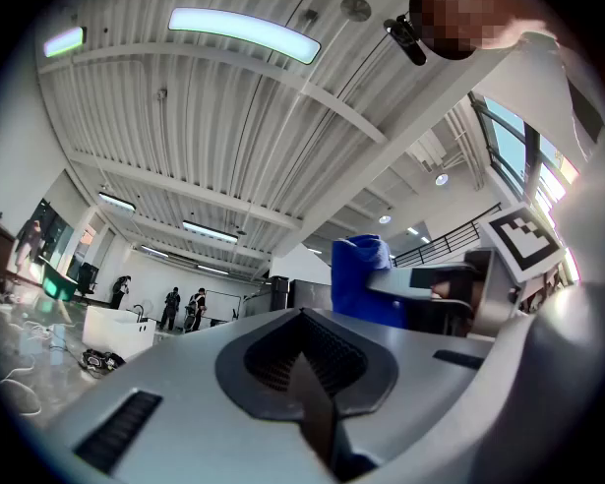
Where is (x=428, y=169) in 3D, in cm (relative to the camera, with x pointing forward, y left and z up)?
(279.2, -312.3, 176.3)

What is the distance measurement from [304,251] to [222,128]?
4.029 metres

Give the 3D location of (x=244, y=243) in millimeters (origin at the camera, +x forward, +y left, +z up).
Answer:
(3974, 1616, -47)

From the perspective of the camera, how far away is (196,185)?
2139mm

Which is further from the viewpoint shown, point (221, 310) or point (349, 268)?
point (221, 310)

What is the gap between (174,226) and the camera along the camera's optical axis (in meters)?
3.344

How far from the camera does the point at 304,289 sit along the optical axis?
28.2cm

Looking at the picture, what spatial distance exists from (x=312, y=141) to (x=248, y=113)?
797 mm

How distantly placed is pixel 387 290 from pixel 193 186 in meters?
2.955

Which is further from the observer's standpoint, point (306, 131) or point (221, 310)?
point (221, 310)

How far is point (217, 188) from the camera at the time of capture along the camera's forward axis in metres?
2.233

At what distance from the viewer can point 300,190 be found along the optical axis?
7.456ft

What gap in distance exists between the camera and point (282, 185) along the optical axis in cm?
218.6

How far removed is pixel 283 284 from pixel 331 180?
2111 millimetres

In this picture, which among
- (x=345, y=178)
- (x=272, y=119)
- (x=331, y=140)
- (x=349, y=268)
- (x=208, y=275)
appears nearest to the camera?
(x=349, y=268)

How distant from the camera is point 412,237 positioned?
15.883 ft

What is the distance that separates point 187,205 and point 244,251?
2003 mm

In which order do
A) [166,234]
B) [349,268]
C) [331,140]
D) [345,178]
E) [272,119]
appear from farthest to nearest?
1. [166,234]
2. [345,178]
3. [331,140]
4. [272,119]
5. [349,268]

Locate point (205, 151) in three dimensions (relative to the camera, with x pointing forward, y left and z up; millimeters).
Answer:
(1634, 1350, 1240)

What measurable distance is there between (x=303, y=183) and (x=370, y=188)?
217.9cm

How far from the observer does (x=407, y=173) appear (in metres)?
3.005

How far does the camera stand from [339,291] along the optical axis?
6.94 inches

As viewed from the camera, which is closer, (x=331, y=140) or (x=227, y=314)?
(x=331, y=140)
